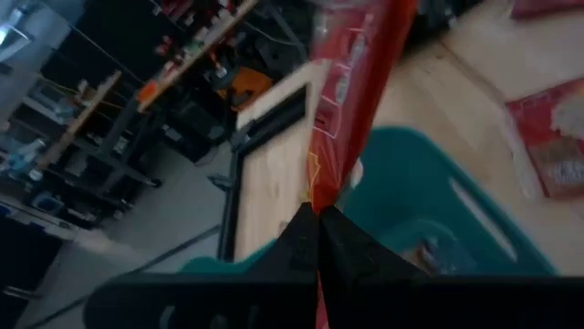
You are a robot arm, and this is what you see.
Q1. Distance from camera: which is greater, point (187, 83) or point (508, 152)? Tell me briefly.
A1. My answer is point (187, 83).

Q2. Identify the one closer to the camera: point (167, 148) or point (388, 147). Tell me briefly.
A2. point (388, 147)

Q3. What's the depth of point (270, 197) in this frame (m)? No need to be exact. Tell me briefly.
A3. Close to 0.5 metres.

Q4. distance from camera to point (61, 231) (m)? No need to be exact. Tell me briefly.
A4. 4.0 metres.

